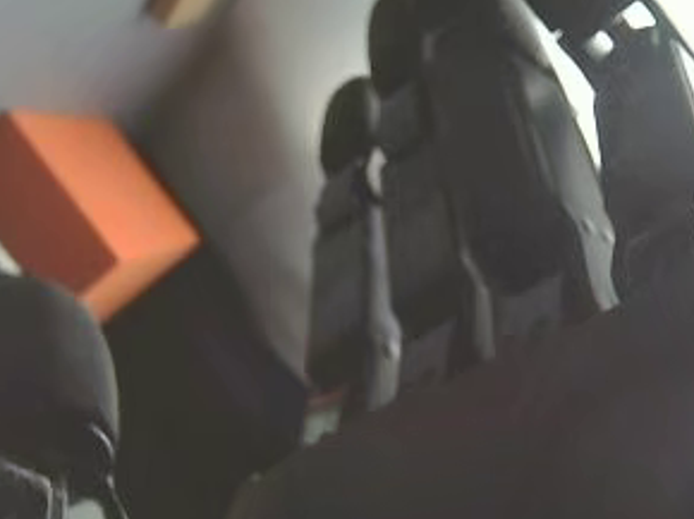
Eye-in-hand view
Determine the distance from the surface at x=295, y=218 to the surface at x=77, y=46. In mm, please. Tell me briefly.

About 213 mm.

I'd like the distance from the camera to the surface at x=235, y=80. In mm, please. Tell me briefly.

I'd say 551 mm.

How far from the camera would you say the surface at x=77, y=46 is in mm? Tell me briefly.

425 mm from the camera.

Out of the surface at x=245, y=226 and the surface at x=46, y=44, which is closer in? Tell me briefly.

The surface at x=46, y=44.

Depth comparison between the surface at x=87, y=75 and the surface at x=257, y=209: which is farther? Tell me briefly.

The farther one is the surface at x=257, y=209.

Compute the norm of the vector from the surface at x=46, y=44 to the surface at x=235, y=80. In mm, please. Tell me briefly.

Estimated: 165 mm.

How far from the camera would you say the surface at x=295, y=218 is in mm? Tell me briefly.

It's 593 mm away.

